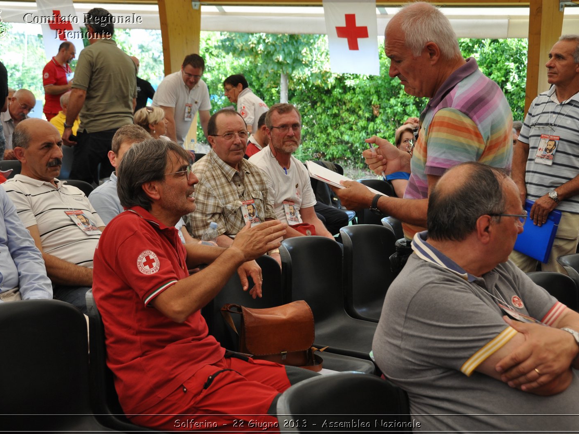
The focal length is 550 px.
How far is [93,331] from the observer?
179 cm

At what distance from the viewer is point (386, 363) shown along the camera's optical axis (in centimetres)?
144

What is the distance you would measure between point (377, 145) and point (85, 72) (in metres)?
3.14

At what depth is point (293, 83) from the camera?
12.5 metres

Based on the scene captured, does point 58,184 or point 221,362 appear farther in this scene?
point 58,184

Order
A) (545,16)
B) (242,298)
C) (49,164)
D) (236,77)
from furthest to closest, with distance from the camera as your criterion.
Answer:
(236,77), (545,16), (49,164), (242,298)

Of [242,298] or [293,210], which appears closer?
[242,298]

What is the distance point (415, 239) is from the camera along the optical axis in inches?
59.4

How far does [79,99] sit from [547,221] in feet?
12.4

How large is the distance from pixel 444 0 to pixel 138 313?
6890mm

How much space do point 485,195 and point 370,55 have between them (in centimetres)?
532

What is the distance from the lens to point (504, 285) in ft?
5.18

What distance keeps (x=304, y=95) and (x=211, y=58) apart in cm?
237

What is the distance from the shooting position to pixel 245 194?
11.3 feet

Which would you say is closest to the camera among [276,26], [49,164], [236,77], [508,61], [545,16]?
[49,164]

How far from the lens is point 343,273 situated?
117 inches

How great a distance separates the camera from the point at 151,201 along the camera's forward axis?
192 centimetres

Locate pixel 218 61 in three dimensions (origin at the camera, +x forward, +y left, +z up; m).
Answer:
(12.92, 1.67, 3.66)

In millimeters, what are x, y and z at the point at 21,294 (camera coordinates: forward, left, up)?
(2421, 1176, -340)

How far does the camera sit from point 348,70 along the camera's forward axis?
6.44 meters

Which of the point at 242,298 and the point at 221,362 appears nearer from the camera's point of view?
the point at 221,362

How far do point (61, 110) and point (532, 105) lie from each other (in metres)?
5.39

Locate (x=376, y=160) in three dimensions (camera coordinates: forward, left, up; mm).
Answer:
(2525, -400, 260)
